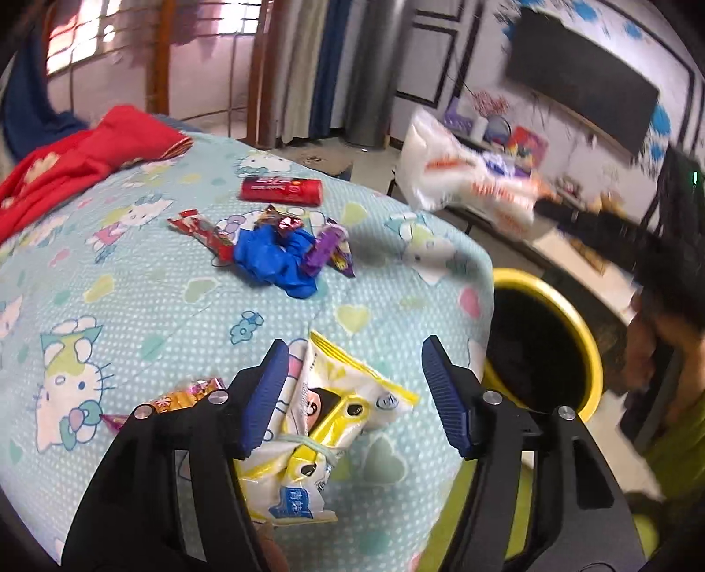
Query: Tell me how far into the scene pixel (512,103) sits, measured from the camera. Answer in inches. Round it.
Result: approx. 59 in
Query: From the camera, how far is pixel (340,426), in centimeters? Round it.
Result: approx. 13 cm
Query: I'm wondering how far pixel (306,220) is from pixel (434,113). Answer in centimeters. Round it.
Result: approx. 232 cm
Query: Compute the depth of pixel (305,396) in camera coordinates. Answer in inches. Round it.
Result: approx. 5 in
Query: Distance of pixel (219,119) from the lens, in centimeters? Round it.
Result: approx. 154 cm
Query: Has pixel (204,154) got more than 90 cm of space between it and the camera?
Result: no
